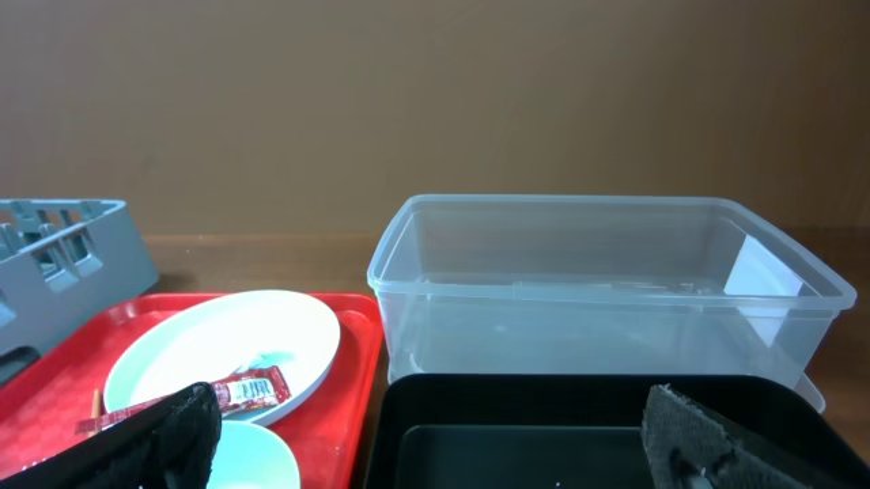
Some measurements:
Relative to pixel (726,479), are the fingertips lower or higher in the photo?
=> higher
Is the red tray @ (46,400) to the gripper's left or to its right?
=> left
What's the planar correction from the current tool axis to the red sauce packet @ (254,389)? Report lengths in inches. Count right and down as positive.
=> [-5.4, 6.7]
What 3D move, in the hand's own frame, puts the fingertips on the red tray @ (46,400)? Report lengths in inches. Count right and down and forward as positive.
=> [-12.5, 7.7, 7.9]
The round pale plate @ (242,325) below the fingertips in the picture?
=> no
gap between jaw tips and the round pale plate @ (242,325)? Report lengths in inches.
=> 15.1
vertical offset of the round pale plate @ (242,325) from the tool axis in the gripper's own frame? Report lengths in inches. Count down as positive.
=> 7.1
